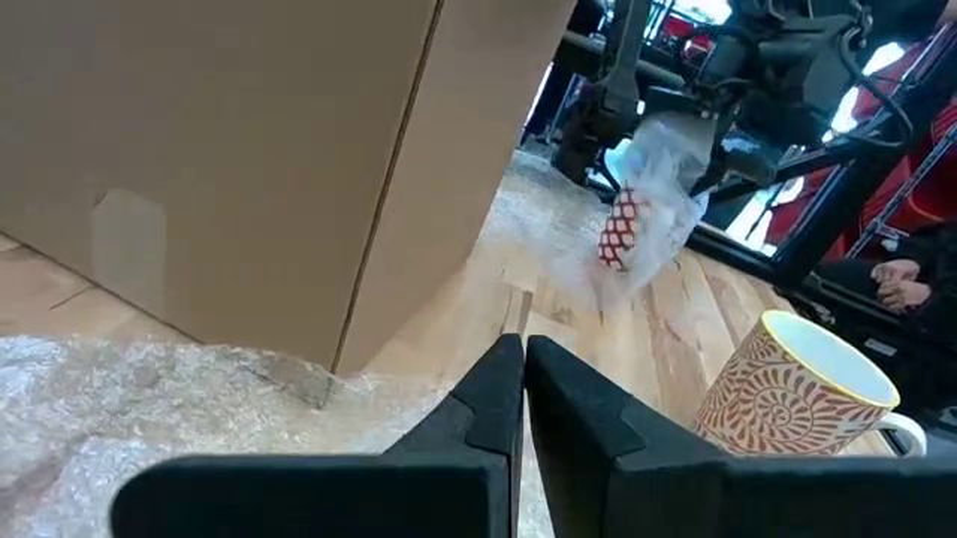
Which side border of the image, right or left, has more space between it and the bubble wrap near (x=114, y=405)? Right.
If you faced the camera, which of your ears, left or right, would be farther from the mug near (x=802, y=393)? Right.
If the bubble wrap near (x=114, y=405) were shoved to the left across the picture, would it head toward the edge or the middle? The edge.
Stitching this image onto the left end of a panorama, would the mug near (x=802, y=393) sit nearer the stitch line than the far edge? Yes.
